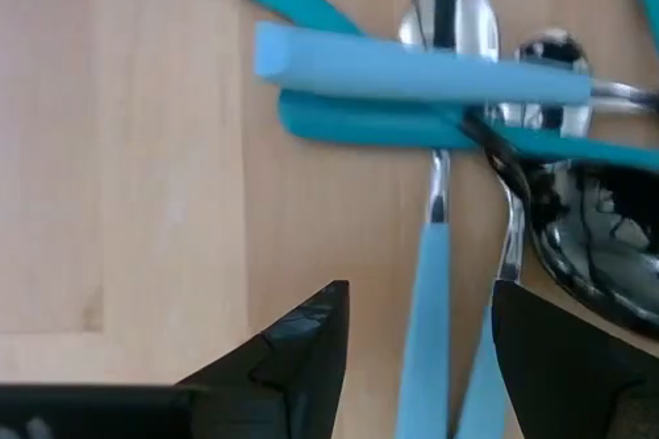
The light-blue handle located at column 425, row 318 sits 0.7 inches from the gripper's fingertips.
